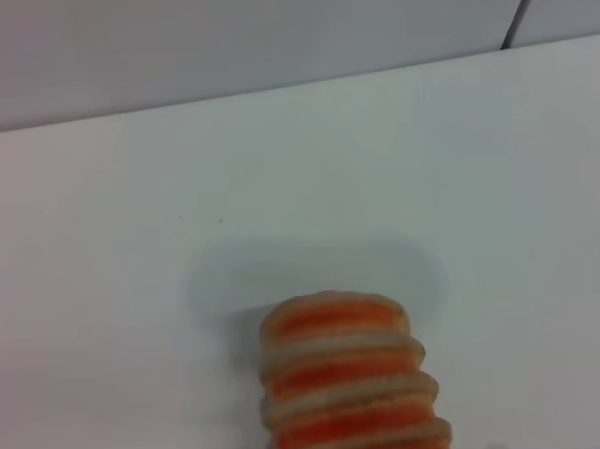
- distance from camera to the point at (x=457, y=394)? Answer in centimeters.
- About 28.0 cm.
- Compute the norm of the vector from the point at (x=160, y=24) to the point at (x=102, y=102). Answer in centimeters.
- About 5.5 cm.
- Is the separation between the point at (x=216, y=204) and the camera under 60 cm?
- Yes.
